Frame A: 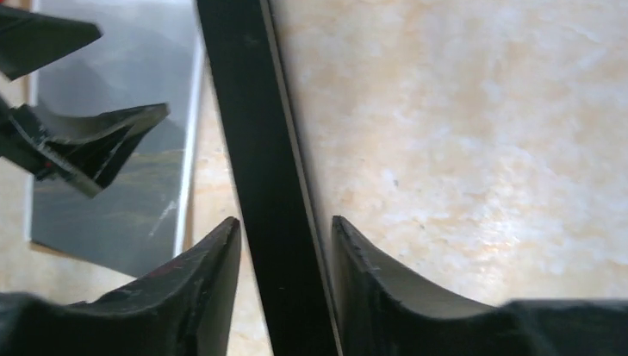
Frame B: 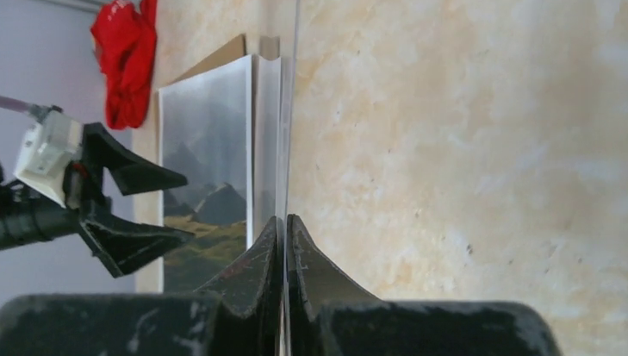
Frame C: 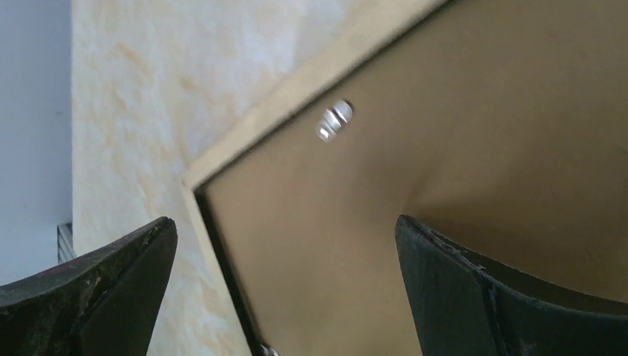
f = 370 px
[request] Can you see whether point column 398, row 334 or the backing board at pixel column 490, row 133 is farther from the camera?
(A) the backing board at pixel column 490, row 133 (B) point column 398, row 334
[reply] (B)
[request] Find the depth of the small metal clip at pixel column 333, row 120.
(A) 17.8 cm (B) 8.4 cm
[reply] (A)
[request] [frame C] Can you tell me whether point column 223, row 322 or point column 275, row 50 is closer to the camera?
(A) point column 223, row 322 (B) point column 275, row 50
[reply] (B)
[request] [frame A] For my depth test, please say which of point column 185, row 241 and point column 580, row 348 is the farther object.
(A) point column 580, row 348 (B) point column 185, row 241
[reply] (B)
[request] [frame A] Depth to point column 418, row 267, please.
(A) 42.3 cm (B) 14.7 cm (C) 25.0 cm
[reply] (A)
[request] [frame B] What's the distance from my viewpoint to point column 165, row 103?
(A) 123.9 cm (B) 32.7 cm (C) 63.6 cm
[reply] (C)
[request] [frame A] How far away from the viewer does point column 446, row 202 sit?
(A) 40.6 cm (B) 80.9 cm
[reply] (A)
